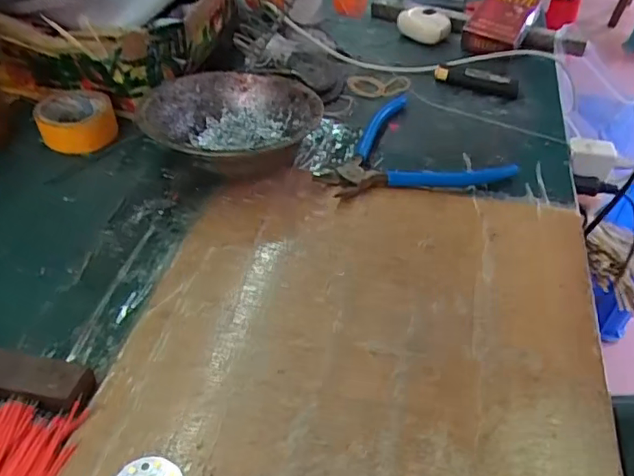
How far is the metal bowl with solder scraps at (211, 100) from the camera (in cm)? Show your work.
Opposite edges: (135, 109), (316, 126)
Real size ≈ 13.4 cm
Size in the image = √((316 - 135)² + (126 - 109)²) = 182 px
Focal length ≈ 550 px
Distance = focal length · real size / size in the image = 550 · 13.4 / 182 = 40.5 cm
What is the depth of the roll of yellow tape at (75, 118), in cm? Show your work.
Opposite edges: (34, 121), (117, 121)
Real size ≈ 6.3 cm
Size in the image = 117 - 34 = 83 px
Distance = focal length · real size / size in the image = 550 · 6.3 / 83 = 41.7 cm
